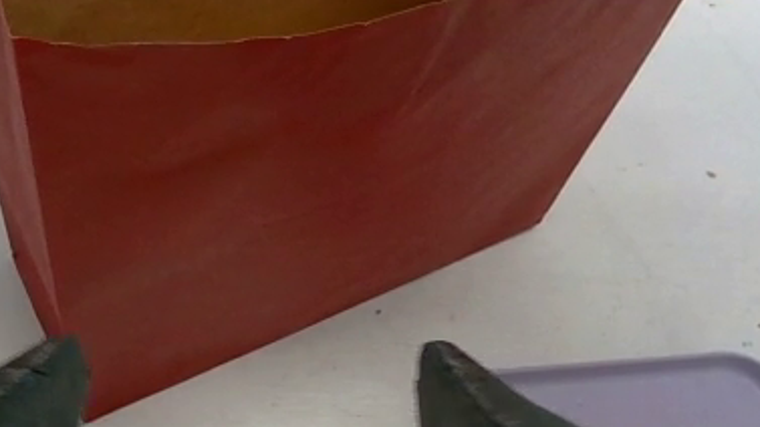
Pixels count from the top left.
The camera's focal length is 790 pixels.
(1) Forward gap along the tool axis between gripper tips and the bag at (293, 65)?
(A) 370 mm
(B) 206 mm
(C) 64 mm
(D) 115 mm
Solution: D
